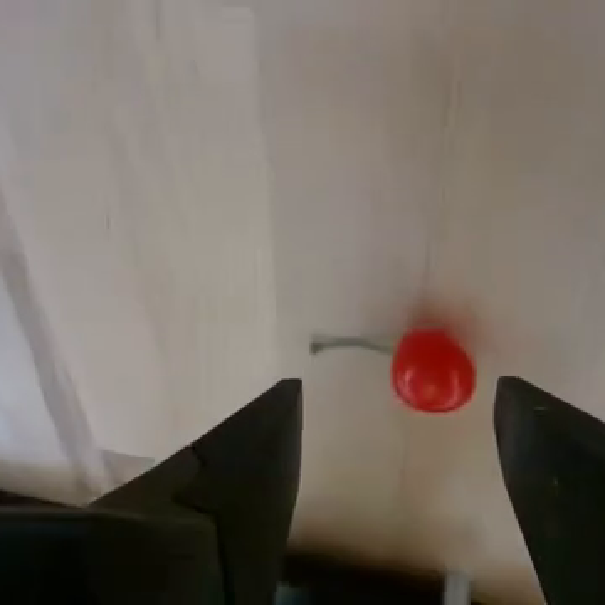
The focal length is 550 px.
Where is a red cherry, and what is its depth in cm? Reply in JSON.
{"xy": [432, 362], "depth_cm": 15.4}
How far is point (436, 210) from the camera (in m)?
0.142
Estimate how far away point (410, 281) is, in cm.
15.5
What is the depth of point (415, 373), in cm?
15.5
